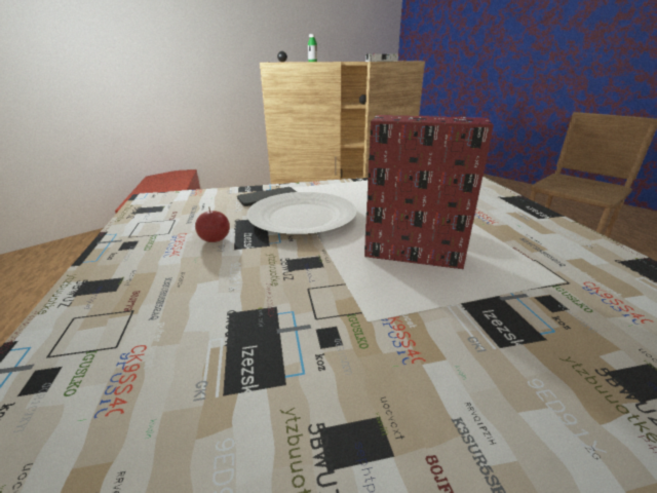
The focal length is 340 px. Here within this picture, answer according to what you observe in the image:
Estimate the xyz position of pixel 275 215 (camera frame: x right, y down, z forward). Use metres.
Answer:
(-0.112, -0.067, 0.733)

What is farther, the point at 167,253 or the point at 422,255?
the point at 167,253

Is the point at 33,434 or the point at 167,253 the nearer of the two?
the point at 33,434

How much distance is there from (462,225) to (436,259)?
6.8 cm

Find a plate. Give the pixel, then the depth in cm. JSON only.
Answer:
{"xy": [301, 213], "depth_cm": 74.2}

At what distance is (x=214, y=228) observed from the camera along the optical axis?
0.603 meters

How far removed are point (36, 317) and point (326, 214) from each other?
501 millimetres

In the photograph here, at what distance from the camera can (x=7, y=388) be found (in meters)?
0.353

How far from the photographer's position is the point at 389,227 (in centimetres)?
54.4

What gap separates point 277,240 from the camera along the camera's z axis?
0.639 metres

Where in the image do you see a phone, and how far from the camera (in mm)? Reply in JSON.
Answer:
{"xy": [262, 195], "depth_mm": 829}

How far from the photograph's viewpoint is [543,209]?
0.764 m

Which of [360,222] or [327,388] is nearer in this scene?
[327,388]

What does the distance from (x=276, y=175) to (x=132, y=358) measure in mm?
1929

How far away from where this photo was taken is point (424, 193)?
505 mm

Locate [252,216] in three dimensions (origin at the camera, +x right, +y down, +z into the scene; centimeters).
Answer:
(-15.5, -6.2, 70.1)

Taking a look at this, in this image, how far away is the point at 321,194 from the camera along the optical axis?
2.656ft

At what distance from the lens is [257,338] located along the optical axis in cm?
41.4

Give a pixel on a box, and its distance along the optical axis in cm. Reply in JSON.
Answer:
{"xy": [424, 187], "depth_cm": 50.1}

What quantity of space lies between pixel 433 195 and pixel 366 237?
0.407ft
